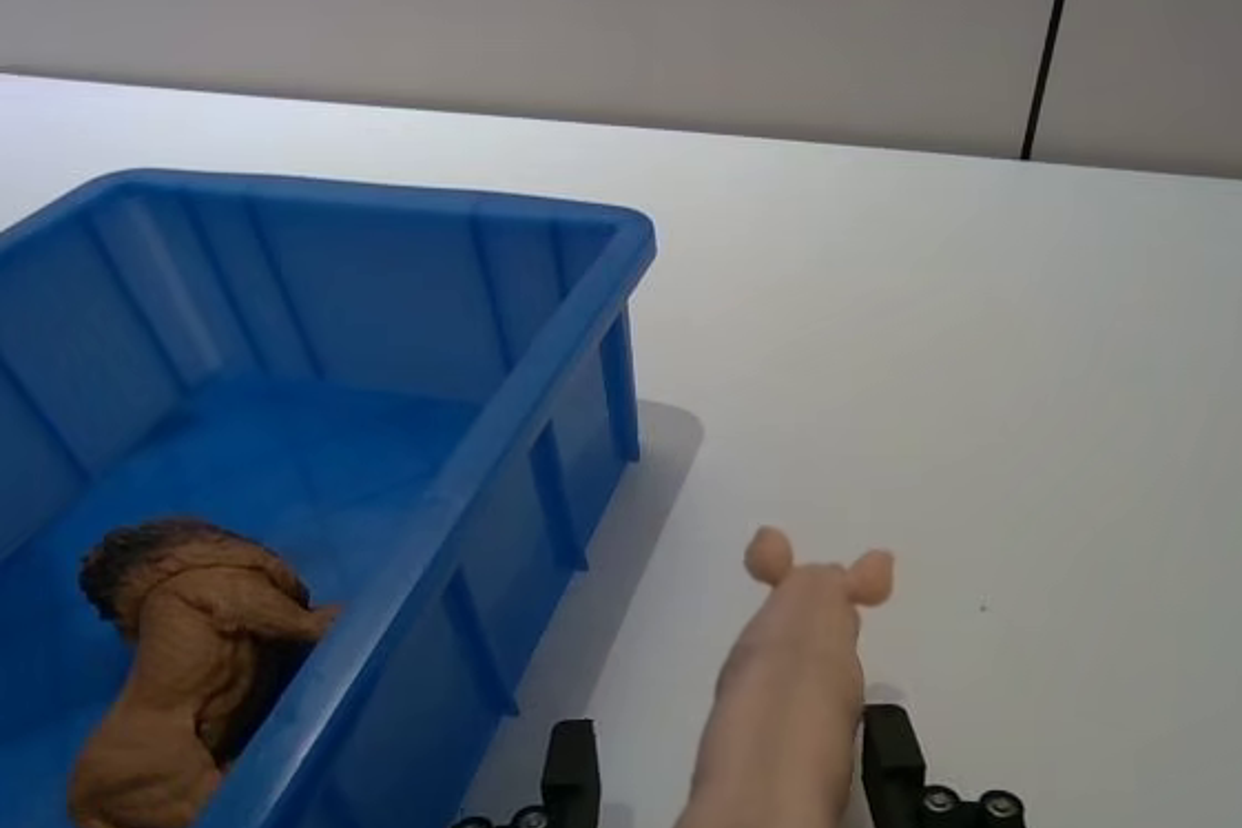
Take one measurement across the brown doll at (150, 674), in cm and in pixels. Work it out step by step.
Actual span ≈ 6.3 cm
Edge pixels: (67, 796), (245, 537)
Apparent span = sqrt((245 - 67)^2 + (796 - 537)^2) = 314 px
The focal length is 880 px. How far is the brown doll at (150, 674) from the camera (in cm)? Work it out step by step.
Distance = focal length * actual span / apparent span = 880 * 6.3 / 314 = 17.7 cm
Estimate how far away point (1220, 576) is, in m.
0.228
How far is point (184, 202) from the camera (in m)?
0.263
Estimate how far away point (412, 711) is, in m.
0.159
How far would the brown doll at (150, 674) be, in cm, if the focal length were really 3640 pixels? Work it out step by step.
Distance = focal length * actual span / apparent span = 3640 * 6.3 / 314 = 73.0 cm
